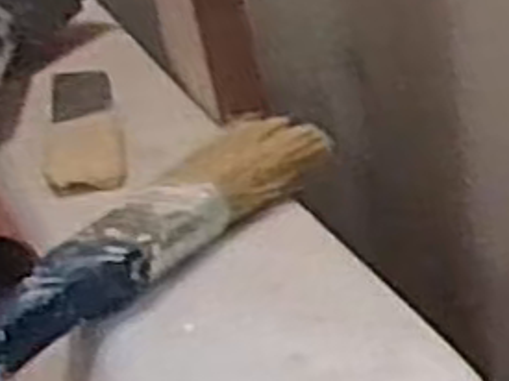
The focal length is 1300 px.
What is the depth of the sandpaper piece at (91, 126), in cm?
38.1
